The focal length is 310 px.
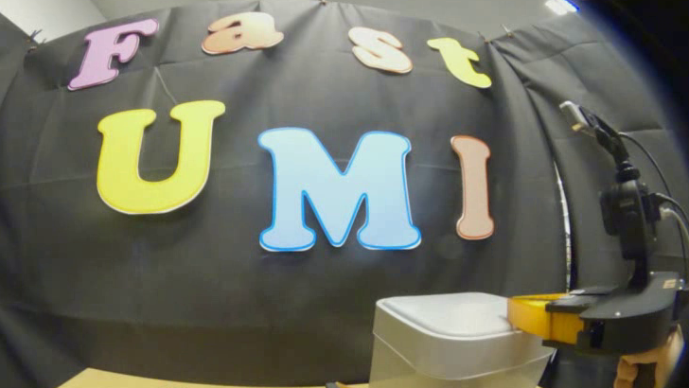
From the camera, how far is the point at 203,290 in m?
0.581

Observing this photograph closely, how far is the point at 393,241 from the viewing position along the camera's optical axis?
0.723 meters

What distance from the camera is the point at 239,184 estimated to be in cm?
66.2

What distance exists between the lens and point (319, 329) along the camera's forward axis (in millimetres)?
637

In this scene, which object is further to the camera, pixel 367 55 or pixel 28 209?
pixel 367 55

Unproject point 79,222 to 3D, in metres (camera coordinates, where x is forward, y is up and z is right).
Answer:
(0.522, -0.042, -0.623)

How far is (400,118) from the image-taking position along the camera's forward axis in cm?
82.3

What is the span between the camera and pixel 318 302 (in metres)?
0.650

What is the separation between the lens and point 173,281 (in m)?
0.564

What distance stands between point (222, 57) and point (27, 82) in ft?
2.311

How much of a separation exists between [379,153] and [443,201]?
217 mm

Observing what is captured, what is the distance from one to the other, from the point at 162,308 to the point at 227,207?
31.0cm

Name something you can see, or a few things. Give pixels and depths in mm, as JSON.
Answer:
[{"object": "garbage bin", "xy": [451, 375], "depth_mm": 241}]

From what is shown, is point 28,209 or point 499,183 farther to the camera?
point 499,183

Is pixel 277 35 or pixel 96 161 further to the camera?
pixel 277 35

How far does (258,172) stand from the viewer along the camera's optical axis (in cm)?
68.2

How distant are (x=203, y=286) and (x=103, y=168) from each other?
42.2cm

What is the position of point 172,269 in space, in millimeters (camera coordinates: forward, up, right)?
(570, -181, -377)
